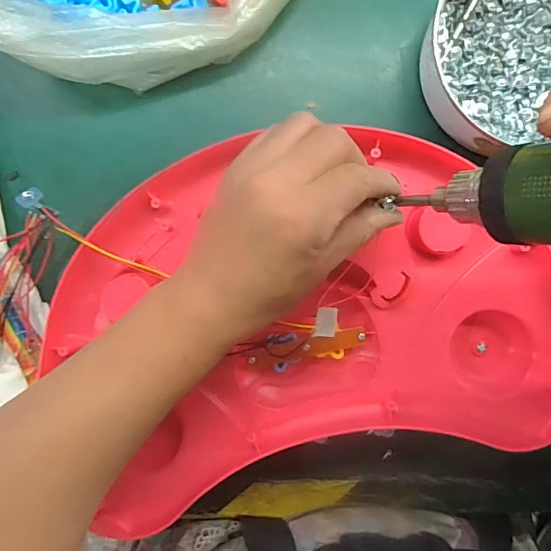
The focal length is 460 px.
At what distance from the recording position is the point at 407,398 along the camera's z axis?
11.65 inches

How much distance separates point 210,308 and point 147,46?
187 millimetres

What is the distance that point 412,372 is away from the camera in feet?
0.98

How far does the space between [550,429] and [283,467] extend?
18.5cm

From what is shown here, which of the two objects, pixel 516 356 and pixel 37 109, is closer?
pixel 516 356

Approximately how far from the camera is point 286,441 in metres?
0.30

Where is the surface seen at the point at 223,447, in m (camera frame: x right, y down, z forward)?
(-0.032, 0.109, 0.299)

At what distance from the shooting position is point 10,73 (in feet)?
1.11

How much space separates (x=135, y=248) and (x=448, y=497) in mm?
285

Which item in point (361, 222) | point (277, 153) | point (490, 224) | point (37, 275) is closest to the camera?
point (490, 224)

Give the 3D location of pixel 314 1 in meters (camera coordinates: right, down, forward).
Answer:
(0.028, -0.201, 0.322)

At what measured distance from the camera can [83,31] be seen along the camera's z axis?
11.28 inches

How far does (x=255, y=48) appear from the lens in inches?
12.95

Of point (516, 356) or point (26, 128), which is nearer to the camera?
point (516, 356)

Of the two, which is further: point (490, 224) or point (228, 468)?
point (228, 468)

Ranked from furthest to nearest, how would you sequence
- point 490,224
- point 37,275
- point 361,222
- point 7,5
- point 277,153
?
point 37,275 > point 7,5 > point 361,222 > point 277,153 > point 490,224

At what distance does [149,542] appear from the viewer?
14.58 inches

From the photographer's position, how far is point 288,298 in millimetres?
224

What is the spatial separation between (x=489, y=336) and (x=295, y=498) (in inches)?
7.22

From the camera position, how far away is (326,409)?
305 mm

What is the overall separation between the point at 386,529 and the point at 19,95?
400 millimetres

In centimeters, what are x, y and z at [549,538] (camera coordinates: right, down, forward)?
(36.7, 35.0, 60.8)
